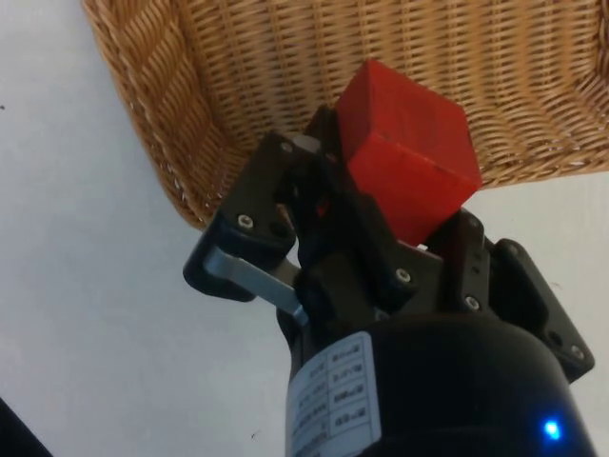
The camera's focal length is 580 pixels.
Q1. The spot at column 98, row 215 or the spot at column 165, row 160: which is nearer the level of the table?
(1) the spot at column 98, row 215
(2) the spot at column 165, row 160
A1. 1

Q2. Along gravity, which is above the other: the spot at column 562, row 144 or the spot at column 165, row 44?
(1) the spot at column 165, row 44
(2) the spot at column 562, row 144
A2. 2

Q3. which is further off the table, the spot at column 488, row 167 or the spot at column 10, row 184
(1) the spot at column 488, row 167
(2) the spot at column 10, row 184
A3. 1

